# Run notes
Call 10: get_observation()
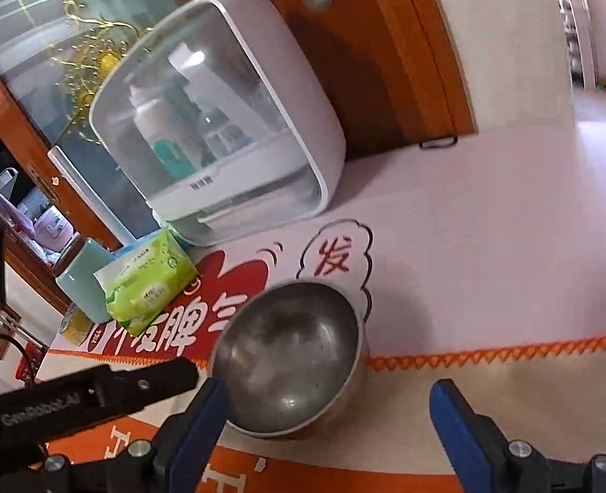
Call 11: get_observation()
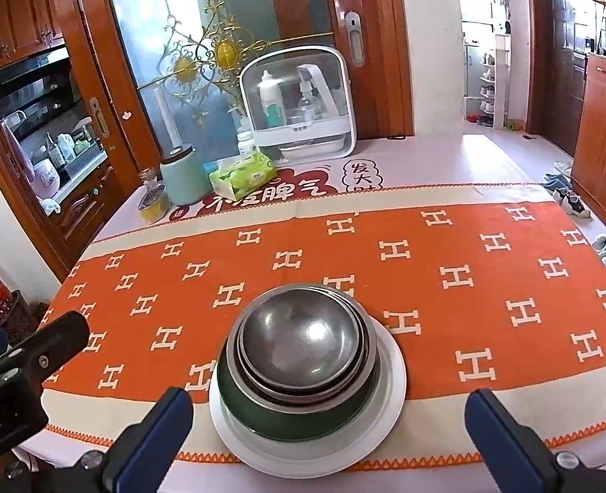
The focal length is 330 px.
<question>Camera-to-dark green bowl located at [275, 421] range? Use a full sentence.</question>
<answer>The dark green bowl located at [275, 421] sits about 26.8 centimetres away.</answer>
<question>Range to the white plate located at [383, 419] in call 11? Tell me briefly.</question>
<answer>That's 28.2 centimetres.</answer>
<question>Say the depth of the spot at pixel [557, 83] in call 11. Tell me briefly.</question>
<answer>208.3 centimetres from the camera.</answer>
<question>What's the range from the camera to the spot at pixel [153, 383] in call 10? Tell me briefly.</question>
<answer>Close to 13.2 centimetres.</answer>
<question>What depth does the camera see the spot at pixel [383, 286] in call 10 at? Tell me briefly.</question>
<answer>26.3 centimetres.</answer>
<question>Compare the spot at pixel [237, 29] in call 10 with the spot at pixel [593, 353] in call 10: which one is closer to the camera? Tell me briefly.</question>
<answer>That would be the spot at pixel [593, 353] in call 10.</answer>
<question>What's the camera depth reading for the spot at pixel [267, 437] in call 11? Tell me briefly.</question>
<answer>27.8 centimetres, roughly.</answer>
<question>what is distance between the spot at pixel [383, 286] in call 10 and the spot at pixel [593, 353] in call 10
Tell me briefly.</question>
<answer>Around 17.5 centimetres.</answer>
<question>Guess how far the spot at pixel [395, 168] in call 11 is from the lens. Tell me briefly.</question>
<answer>Maybe 72.7 centimetres.</answer>
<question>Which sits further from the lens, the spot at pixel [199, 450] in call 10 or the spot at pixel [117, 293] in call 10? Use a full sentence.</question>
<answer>The spot at pixel [117, 293] in call 10 is the farther one.</answer>
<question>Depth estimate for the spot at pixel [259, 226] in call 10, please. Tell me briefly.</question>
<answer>It's 41.6 centimetres away.</answer>
